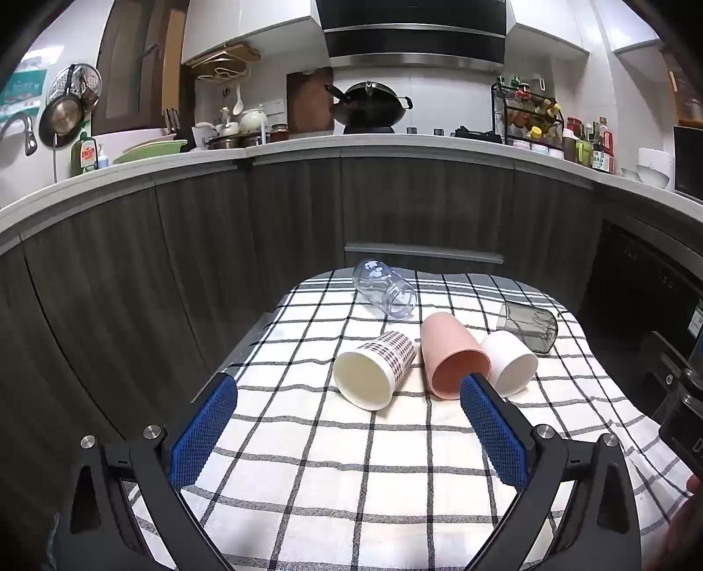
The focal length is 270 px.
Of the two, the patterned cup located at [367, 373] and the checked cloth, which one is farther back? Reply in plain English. The patterned cup.
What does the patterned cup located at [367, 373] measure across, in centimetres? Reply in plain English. Somewhere near 6.3cm.
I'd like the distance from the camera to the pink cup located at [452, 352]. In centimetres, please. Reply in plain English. It's 25.7cm away.
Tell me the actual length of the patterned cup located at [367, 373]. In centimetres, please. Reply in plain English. About 9.1cm, I think.
